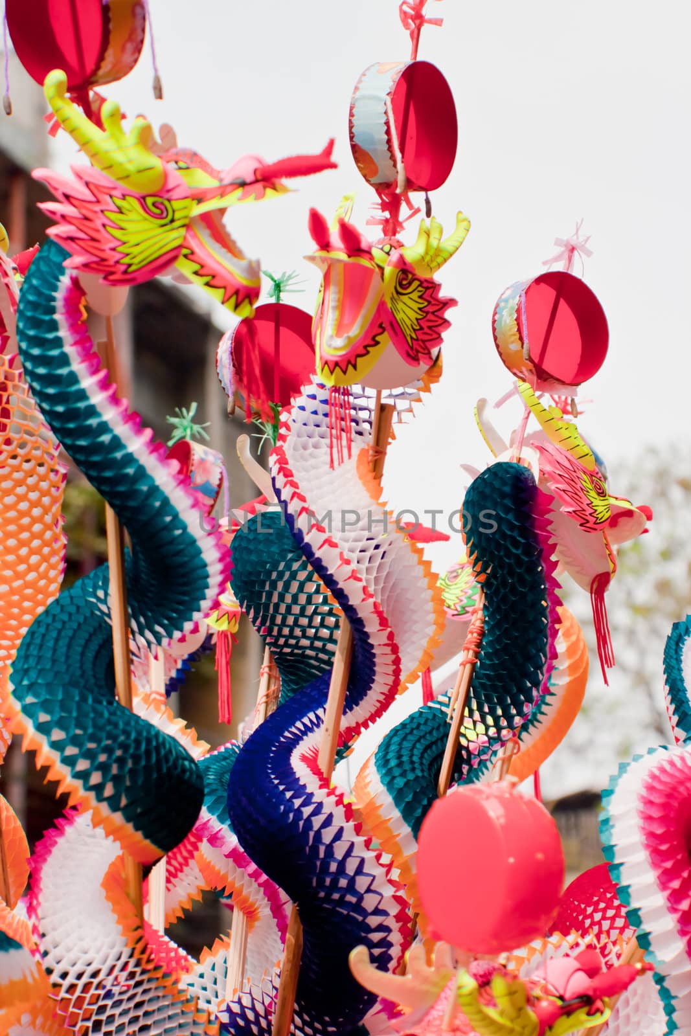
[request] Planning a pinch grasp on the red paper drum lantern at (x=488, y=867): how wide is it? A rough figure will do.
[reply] 8 cm
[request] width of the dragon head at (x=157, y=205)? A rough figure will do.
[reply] 8 cm
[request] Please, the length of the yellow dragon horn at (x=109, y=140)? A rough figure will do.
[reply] 9 cm
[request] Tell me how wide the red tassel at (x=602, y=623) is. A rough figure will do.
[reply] 1 cm
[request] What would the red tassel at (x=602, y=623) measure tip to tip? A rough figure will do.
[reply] 8 cm
